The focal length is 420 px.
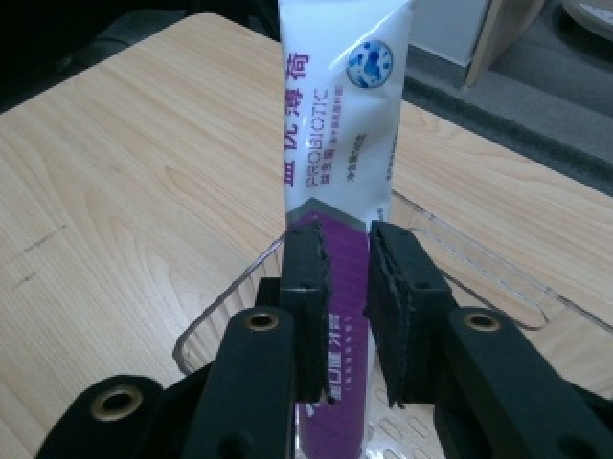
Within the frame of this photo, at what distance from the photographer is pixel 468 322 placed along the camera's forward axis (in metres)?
0.072

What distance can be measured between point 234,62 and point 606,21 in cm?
145.6

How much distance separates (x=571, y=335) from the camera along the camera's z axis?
0.125 meters

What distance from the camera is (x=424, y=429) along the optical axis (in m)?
0.206

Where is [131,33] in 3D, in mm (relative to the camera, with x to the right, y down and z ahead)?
(-595, -667, 1407)

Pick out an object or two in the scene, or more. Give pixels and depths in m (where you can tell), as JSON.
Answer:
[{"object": "toothpaste tube", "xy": [345, 134], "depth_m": 0.098}, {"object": "clear plastic tray", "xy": [520, 287]}]

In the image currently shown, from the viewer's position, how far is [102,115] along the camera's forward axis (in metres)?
0.347

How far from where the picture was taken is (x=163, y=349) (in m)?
0.231

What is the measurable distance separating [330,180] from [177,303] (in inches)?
6.78

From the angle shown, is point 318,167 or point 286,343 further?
point 318,167

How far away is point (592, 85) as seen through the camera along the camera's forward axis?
1.298 meters

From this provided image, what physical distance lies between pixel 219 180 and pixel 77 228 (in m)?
0.100

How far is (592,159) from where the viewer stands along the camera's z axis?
43.92 inches

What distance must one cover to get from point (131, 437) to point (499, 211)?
283mm

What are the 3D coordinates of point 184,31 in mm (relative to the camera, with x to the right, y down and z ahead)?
(-124, -202, 422)

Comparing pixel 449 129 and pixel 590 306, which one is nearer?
pixel 590 306

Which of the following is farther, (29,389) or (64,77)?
(64,77)

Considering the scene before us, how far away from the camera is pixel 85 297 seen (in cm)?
25.0
